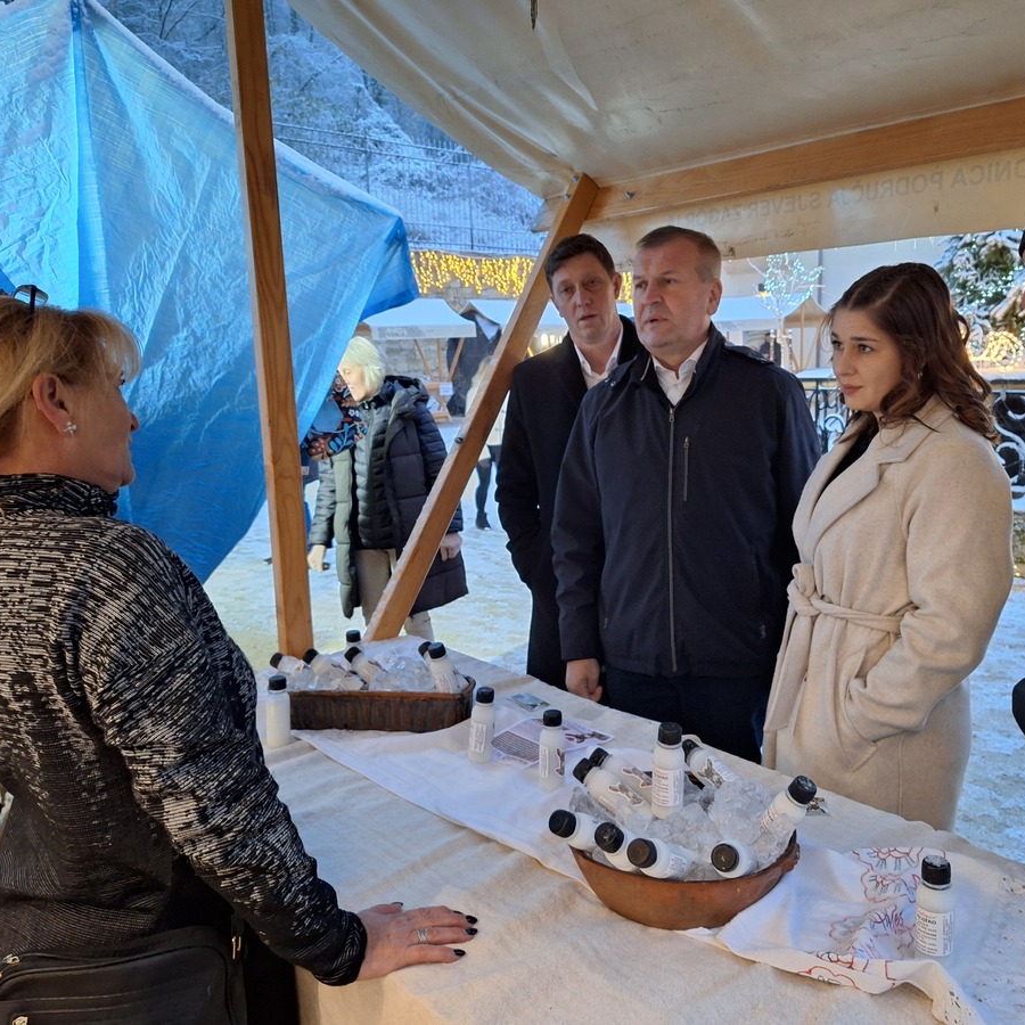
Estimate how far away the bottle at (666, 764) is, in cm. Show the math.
Opposite edges: (672, 722), (665, 817)
Actual span ≈ 12.3 cm
Span in the image = √((672 − 665)² + (817 − 722)²) = 95 px
Focal length ≈ 910 px
Depth = focal length × actual span / span in the image = 910 × 12.3 / 95 = 117.8 cm
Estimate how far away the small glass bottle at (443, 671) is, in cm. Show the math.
Opposite edges: (429, 643), (459, 693)
Actual span ≈ 10.8 cm
Span in the image = √((459 − 429)² + (693 − 643)²) = 58 px
Depth = focal length × actual span / span in the image = 910 × 10.8 / 58 = 169.4 cm
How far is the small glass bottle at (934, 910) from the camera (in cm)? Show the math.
Opposite edges: (939, 852), (931, 957)
Actual span ≈ 11.5 cm
Span in the image = √((939 − 931)² + (957 − 852)²) = 105 px
Depth = focal length × actual span / span in the image = 910 × 11.5 / 105 = 99.7 cm
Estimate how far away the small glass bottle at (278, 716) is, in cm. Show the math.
Opposite edges: (278, 674), (278, 748)
Actual span ≈ 13.6 cm
Span in the image = 748 − 674 = 74 px
Depth = focal length × actual span / span in the image = 910 × 13.6 / 74 = 167.2 cm
